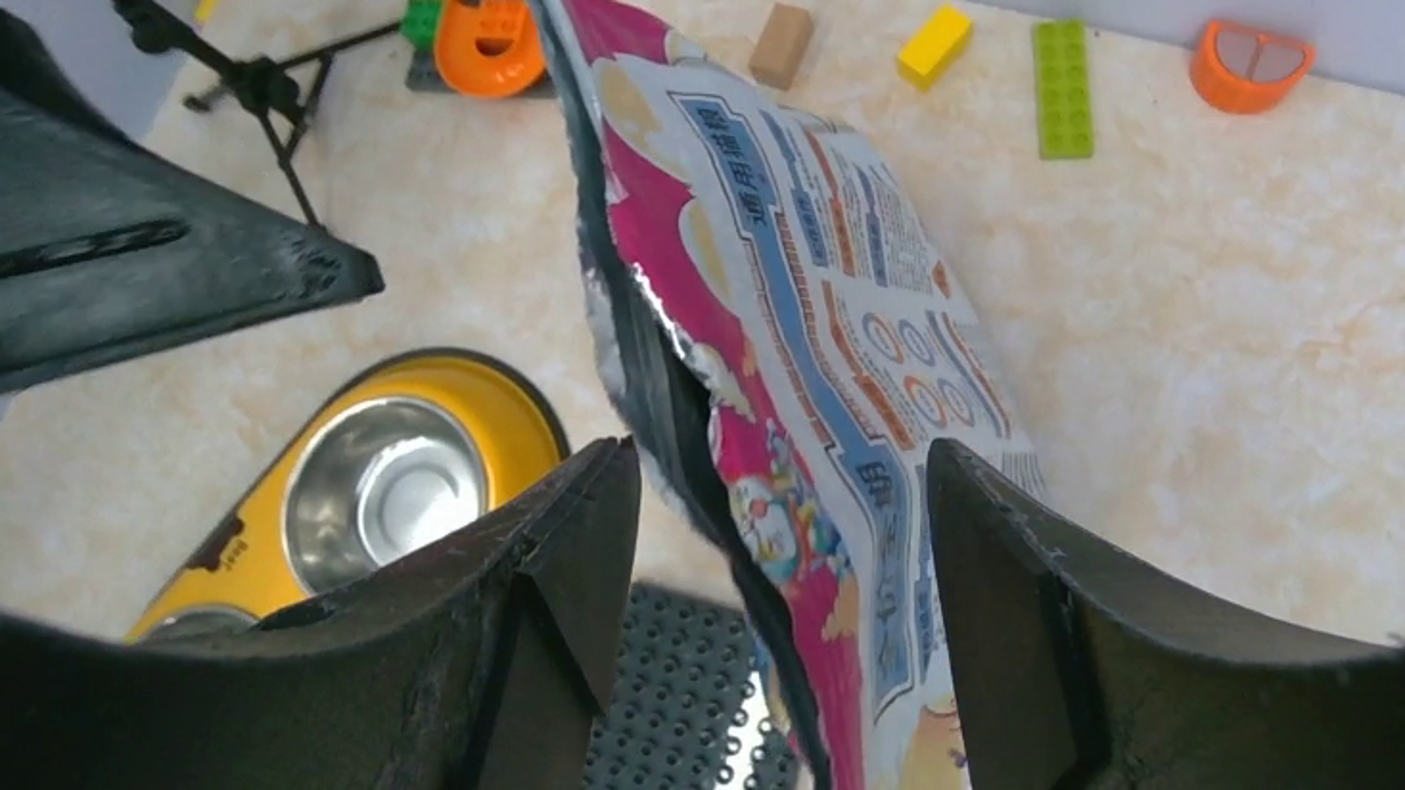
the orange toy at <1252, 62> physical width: 2.3 in
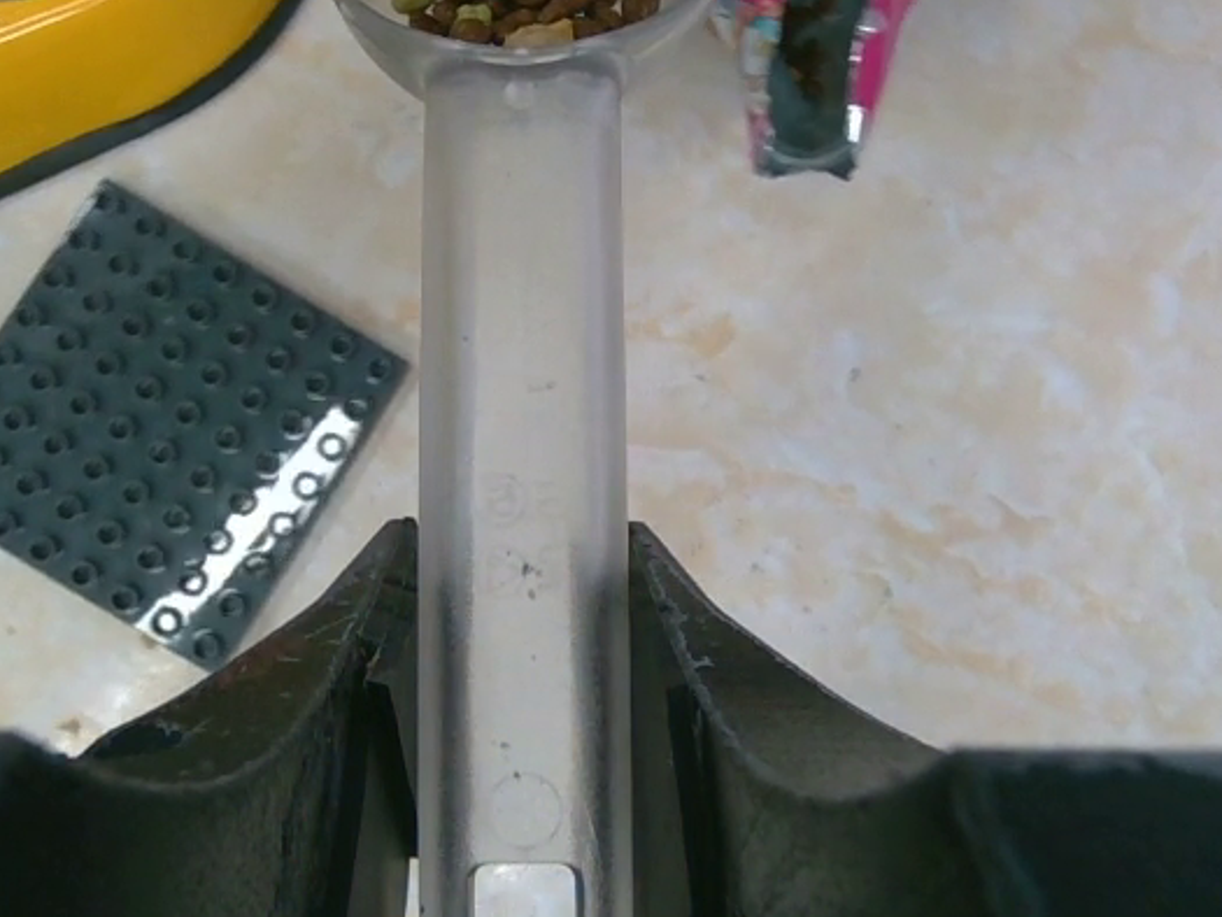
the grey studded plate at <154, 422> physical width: 4.9 in
